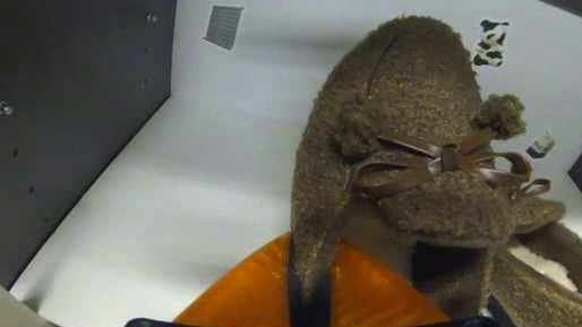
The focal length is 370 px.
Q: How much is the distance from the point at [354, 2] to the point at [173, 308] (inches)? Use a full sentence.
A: As the crow flies, the point at [354, 2] to the point at [173, 308] is 11.6 inches.
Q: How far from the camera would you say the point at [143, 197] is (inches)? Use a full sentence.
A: Relative to the camera, the point at [143, 197] sits at a depth of 10.2 inches.
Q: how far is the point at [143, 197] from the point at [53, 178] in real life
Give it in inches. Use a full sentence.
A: The distance separating the point at [53, 178] and the point at [143, 197] is roughly 3.0 inches.
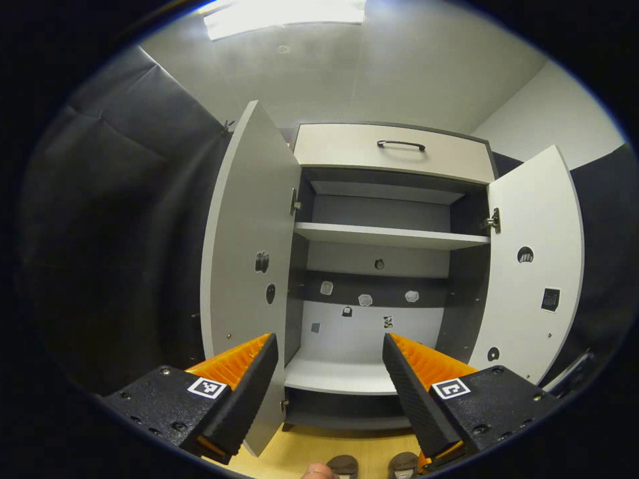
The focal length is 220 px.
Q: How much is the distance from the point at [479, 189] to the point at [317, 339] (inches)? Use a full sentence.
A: As the crow flies, the point at [479, 189] to the point at [317, 339] is 30.0 inches.
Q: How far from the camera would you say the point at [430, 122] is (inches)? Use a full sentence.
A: Relative to the camera, the point at [430, 122] sits at a depth of 50.1 inches.
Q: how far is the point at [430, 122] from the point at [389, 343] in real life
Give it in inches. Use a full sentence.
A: The distance separating the point at [389, 343] and the point at [430, 122] is roughly 71.4 inches.
